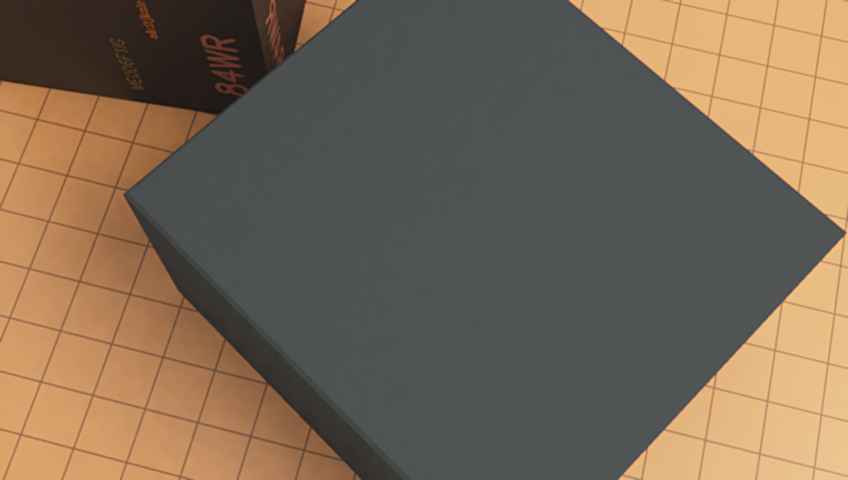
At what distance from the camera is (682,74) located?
11.18 inches

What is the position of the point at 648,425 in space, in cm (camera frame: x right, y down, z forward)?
(3.8, 3.2, 19.4)

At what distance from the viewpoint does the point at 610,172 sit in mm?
210

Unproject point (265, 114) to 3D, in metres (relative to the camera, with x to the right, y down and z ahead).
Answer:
(-0.030, -0.023, 0.213)

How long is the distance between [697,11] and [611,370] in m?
0.129

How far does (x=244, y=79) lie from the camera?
257mm

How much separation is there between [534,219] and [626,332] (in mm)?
26

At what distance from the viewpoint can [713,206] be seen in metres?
0.208

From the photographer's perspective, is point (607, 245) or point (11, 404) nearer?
point (607, 245)

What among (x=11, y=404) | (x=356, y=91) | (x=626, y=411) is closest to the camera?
(x=626, y=411)

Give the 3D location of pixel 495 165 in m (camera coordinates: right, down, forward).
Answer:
(0.013, -0.014, 0.210)

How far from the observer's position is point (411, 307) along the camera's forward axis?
20.0 centimetres

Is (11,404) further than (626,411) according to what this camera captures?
Yes

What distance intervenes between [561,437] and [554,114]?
0.200 feet

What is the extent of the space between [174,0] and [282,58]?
0.042m

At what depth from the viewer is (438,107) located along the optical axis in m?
0.214

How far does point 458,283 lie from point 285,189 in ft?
0.118

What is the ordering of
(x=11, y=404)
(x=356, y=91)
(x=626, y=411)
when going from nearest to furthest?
(x=626, y=411), (x=356, y=91), (x=11, y=404)

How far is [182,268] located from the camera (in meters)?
0.219

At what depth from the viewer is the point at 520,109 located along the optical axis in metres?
0.214

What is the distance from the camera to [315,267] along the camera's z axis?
7.96 inches

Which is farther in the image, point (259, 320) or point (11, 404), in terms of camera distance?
point (11, 404)

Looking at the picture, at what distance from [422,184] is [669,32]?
11.0cm
